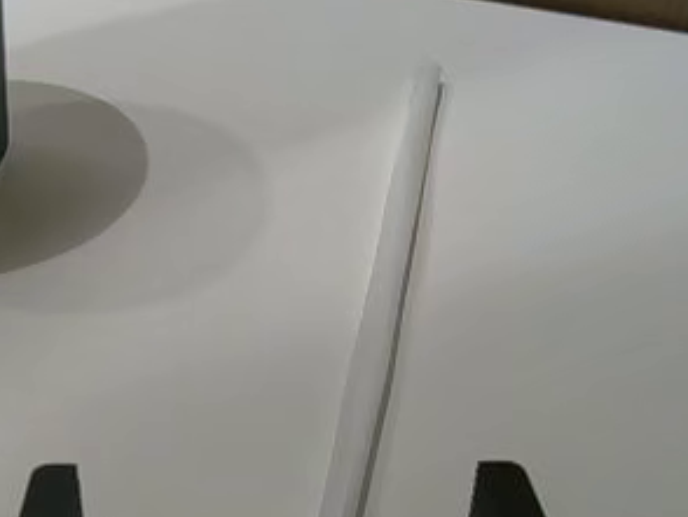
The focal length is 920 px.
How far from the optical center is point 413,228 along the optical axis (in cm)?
26.1

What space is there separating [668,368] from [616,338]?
14 millimetres

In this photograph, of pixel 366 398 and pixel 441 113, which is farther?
pixel 441 113

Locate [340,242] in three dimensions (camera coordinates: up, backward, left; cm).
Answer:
(0.4, -25.2, 0.2)

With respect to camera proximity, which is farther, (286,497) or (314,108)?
(314,108)

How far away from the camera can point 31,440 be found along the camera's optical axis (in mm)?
190

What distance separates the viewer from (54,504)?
0.516 feet

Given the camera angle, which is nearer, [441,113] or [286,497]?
[286,497]

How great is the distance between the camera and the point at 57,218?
0.25 m

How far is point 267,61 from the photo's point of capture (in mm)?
317

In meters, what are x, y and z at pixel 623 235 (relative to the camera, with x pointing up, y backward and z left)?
(0.006, -0.272, -0.077)

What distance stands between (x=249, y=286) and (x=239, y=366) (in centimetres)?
2.7

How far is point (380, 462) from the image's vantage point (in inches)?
7.82

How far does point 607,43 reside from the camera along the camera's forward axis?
34.4 cm

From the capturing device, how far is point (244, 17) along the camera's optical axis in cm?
33.7

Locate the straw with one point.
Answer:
[373,335]

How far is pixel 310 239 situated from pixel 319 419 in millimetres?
61

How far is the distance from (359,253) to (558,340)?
55 mm
